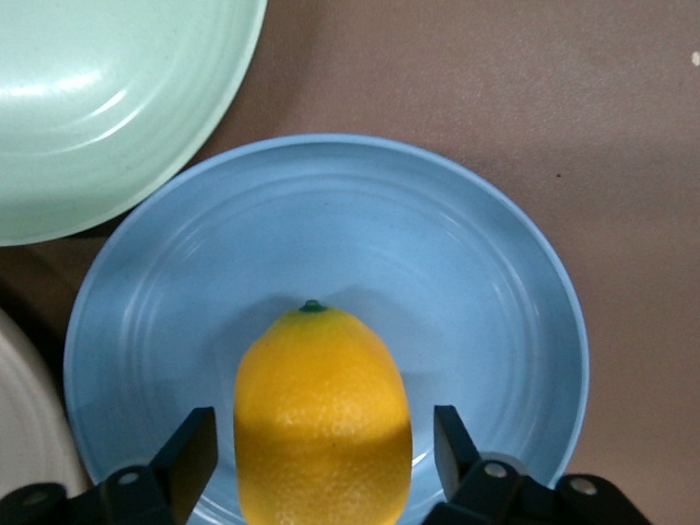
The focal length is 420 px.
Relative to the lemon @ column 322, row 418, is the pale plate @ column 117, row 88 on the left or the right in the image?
left
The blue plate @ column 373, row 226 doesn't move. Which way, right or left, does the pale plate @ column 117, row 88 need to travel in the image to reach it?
right
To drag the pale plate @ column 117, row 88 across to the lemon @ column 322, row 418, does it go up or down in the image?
down
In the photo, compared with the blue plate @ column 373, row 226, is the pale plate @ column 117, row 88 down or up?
up
